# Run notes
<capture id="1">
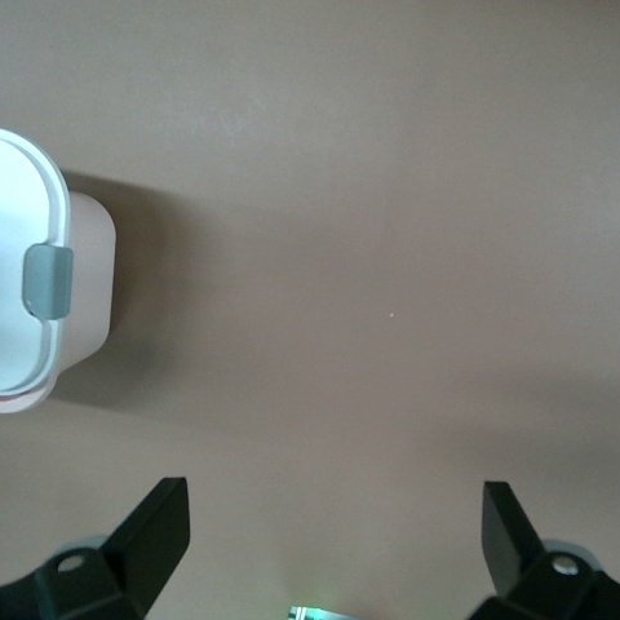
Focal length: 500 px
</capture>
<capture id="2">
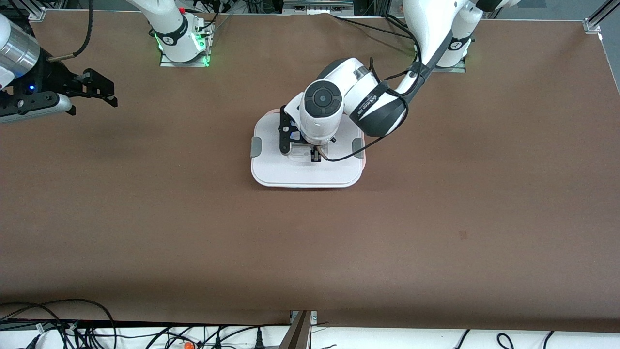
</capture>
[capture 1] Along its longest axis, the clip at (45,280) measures 2.7 inches.
